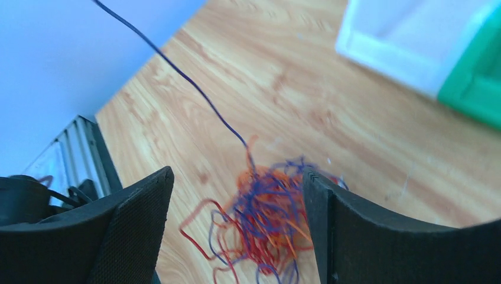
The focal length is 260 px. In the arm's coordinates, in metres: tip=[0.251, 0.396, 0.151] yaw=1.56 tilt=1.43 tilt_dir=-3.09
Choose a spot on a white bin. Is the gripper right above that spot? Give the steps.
White bin: pixel (406, 38)
Spot straight below the gripper: (300, 224)
Gap right in the image ≈ 0.150 m
Gap up in the image ≈ 0.196 m
Image right, in the arm's axes = (cos(yaw), sin(yaw)) = (cos(1.56), sin(1.56)) = (0.011, 1.000)
Image up, in the arm's axes = (-sin(yaw), cos(yaw)) = (-1.000, 0.011)
Move = gap right × image right + gap up × image up = 0.150 × (0.011, 1.000) + 0.196 × (-1.000, 0.011) = (-0.194, 0.152) m
Target = tip + move = (0.251, 0.396) + (-0.194, 0.152) = (0.057, 0.548) m
Distance to move = √((-0.194)² + 0.152²) = 0.246 m
Lined up (within 0.02 m)? 0.246 ≥ 0.02, so no
